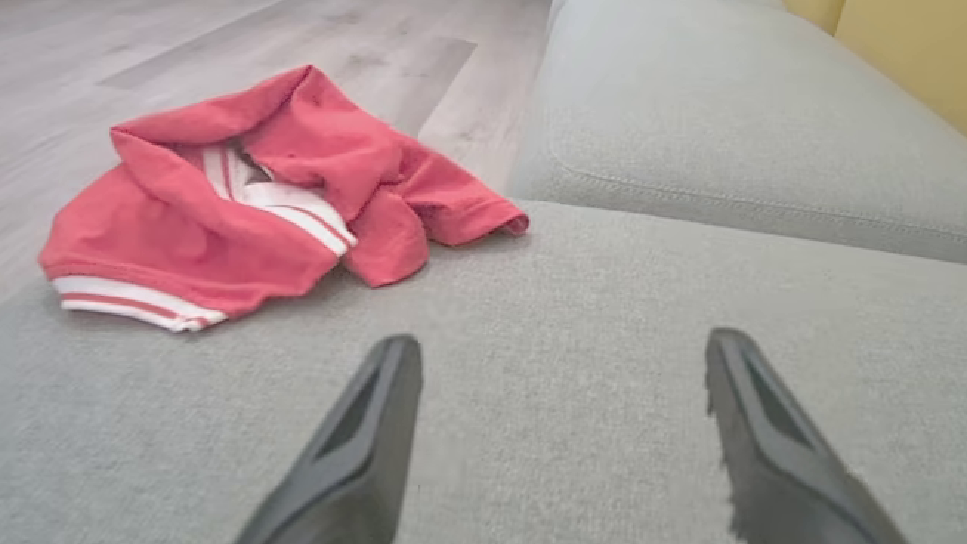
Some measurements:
- the garment at (x=268, y=188) size along longest axis: 7.7 inches
